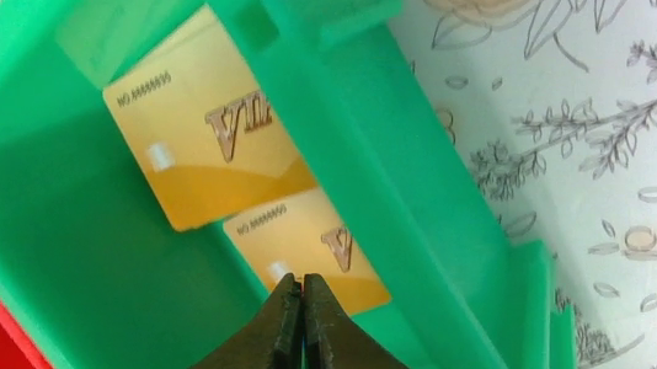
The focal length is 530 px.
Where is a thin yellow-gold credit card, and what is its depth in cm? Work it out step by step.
Pixel: (214, 151)
Endpoints: (154, 49), (247, 209)
Apparent size = sqrt((247 - 154)^2 + (209 - 49)^2) = 185 px
Actual size: about 5.6 cm
Distance from the camera = focal length * actual size / apparent size = 530 * 5.6 / 185 = 16.0 cm
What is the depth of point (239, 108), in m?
0.157
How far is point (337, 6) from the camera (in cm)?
10.2
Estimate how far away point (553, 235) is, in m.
0.159
